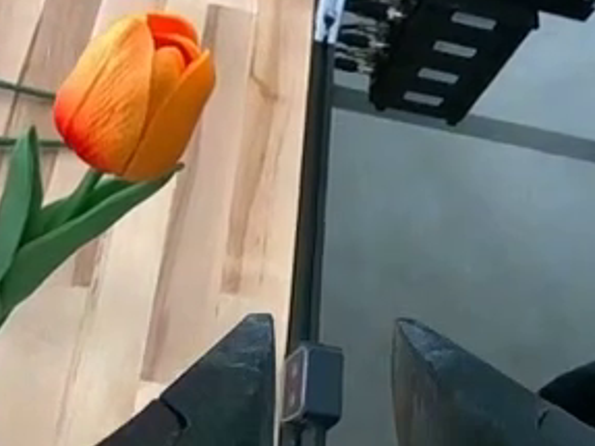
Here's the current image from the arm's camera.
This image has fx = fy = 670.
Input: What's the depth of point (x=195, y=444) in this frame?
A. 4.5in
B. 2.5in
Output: B.
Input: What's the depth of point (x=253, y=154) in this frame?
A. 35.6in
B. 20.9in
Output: B.
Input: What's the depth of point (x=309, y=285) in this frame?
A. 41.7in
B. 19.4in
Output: B.
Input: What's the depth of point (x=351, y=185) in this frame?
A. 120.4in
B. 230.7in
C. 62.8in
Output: C.
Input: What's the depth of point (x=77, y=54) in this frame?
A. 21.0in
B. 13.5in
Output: A.
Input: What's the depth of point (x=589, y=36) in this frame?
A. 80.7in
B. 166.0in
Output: A.
